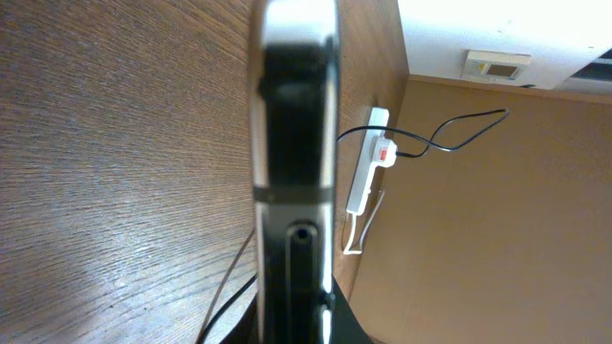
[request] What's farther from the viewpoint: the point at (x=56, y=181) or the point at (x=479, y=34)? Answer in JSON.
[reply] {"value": "point at (x=479, y=34)"}
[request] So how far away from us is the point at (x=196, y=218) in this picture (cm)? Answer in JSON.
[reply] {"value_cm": 19.6}
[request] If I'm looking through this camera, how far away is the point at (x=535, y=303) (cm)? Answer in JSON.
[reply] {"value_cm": 78.2}
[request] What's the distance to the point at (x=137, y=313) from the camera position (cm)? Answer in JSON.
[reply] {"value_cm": 16.9}
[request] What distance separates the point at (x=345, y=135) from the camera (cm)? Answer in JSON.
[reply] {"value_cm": 46.9}
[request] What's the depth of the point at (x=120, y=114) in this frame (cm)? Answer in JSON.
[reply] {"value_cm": 13.3}
